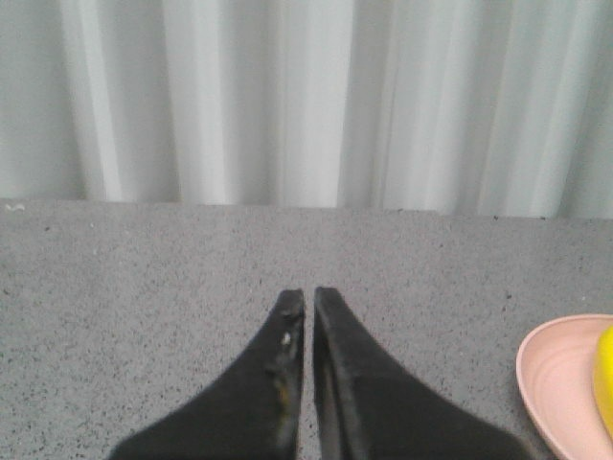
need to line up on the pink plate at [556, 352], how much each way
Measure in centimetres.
Approximately 20.2 centimeters to the right and 16.6 centimeters down.
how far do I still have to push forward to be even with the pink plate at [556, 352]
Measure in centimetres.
21.6 centimeters along the approach axis.
